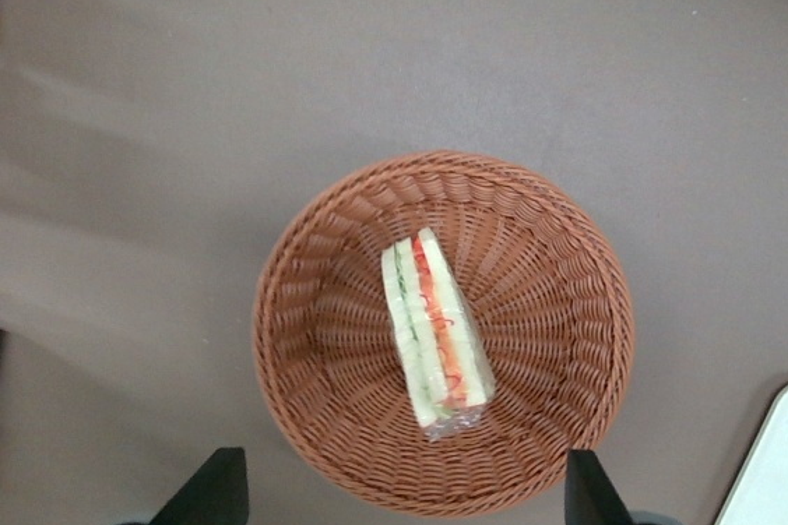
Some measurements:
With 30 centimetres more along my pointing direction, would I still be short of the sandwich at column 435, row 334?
no
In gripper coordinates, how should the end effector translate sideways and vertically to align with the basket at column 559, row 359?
right by 10.6 centimetres, down by 6.1 centimetres
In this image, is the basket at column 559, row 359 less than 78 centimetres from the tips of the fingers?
yes
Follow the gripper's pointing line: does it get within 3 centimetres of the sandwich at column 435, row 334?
yes
